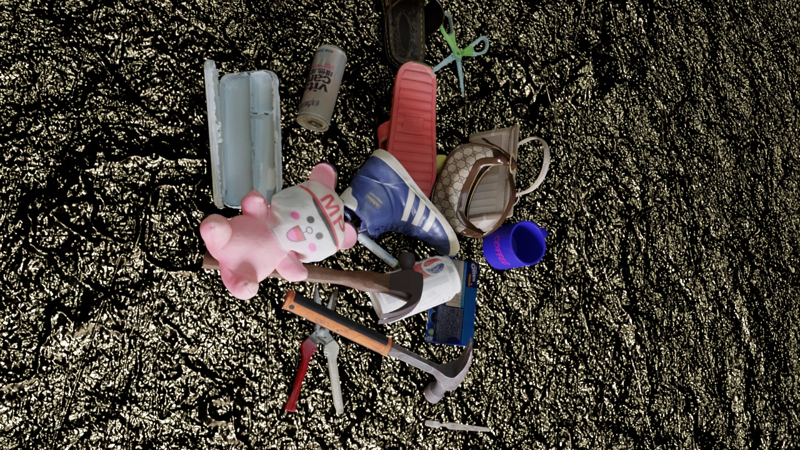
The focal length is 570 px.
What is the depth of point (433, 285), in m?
0.893
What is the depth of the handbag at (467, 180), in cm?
97.3
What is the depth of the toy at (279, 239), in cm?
81.1
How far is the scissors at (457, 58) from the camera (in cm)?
110.1
